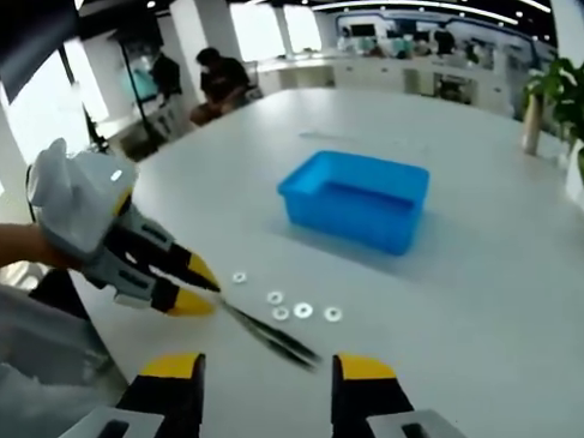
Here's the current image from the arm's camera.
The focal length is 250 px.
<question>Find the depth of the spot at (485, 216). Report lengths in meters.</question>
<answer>about 0.289 m</answer>
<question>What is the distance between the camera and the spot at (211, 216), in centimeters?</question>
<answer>about 37.7 cm</answer>
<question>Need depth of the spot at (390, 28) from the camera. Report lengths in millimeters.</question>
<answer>about 3765 mm</answer>
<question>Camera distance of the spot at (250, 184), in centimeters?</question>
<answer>about 43.6 cm</answer>
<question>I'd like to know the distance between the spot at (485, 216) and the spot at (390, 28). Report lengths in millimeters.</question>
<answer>about 5475 mm</answer>
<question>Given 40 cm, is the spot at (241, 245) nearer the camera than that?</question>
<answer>yes</answer>
